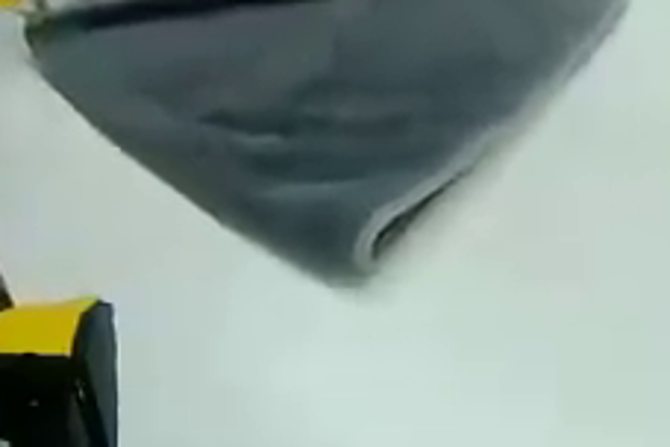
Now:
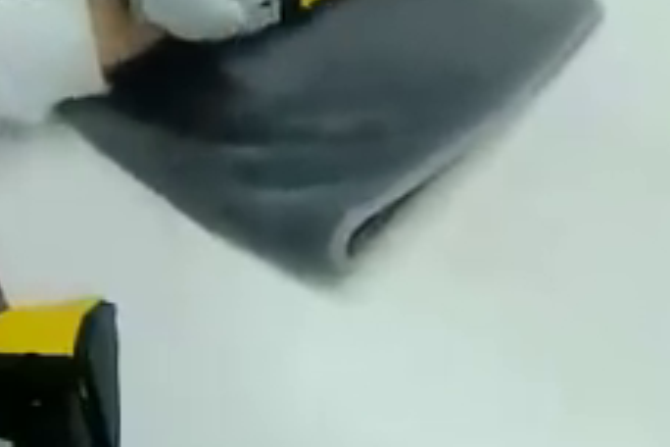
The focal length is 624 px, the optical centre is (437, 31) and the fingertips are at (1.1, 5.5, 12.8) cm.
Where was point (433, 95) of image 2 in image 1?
[457, 86]
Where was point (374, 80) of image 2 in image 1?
[396, 70]
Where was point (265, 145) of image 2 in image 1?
[283, 136]
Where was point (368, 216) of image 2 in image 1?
[395, 215]
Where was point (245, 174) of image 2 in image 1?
[262, 167]
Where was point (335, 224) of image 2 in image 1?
[361, 223]
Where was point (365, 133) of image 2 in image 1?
[388, 125]
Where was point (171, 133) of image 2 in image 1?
[183, 122]
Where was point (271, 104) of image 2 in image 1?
[289, 92]
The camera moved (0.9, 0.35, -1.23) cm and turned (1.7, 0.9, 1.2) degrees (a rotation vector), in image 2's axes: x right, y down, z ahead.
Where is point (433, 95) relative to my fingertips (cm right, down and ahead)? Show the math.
In image 1: (457, 86)
Lens distortion: small
Without the rotation = (457, 86) rotated by (-1.7, -0.9, -1.2) degrees = (449, 104)
Parallax in x = 449 - 433 = 16 px
Pixels from centre = 449 - 437 = 12 px
Depth = (focal length * move right - pixels from centre * move ahead) / parallax = (624 * 0.9 - 12 * (-1.23)) / 16 = (561.6 - (-14.76)) / 16 = 576.36 / 16 = 36.0 cm
Right of the camera = (x - centre x) * depth / focal length = (433 - 437) * 36.0 / 624 = -0.2 cm
Down from the camera = (y - centre y) * depth / focal length = (95 - 31) * 36.0 / 624 = 3.7 cm
From the fingertips = (right, down, depth) - fingertips = (-0.2, 3.7, 36.0) - (1.1, 5.5, 12.8) = (-1.3, -1.8, 23.2) cm
Is that point where the fingertips would close? no
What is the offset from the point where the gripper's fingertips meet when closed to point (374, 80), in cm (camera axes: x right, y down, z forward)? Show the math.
In image 1: (396, 70)
Lens distortion: small
Without the rotation = (396, 70) rotated by (-1.7, -0.9, -1.2) degrees = (387, 90)
Parallax in x = 387 - 374 = 13 px
Pixels from centre = 387 - 437 = -50 px
Depth = (focal length * move right - pixels from centre * move ahead) / parallax = (624 * 0.9 - (-50) * (-1.23)) / 13 = (561.6 - 61.5) / 13 = 500.1 / 13 = 38.5 cm
Right of the camera = (x - centre x) * depth / focal length = (374 - 437) * 38.5 / 624 = -3.9 cm
Down from the camera = (y - centre y) * depth / focal length = (80 - 31) * 38.5 / 624 = 3.0 cm
From the fingertips = (right, down, depth) - fingertips = (-3.9, 3.0, 38.5) - (1.1, 5.5, 12.8) = (-5.0, -2.5, 25.7) cm
Is that point where the fingertips would close? no
